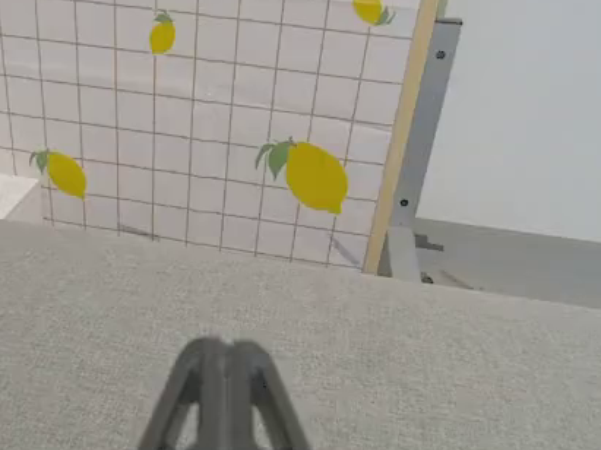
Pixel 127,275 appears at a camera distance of 15.8 inches.
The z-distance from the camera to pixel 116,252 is 16.9 inches.
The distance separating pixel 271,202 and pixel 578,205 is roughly 18.7 inches.
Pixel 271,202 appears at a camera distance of 37.7 inches.
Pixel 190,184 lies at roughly 37.5 inches from the camera.
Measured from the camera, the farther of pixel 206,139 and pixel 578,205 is pixel 578,205.
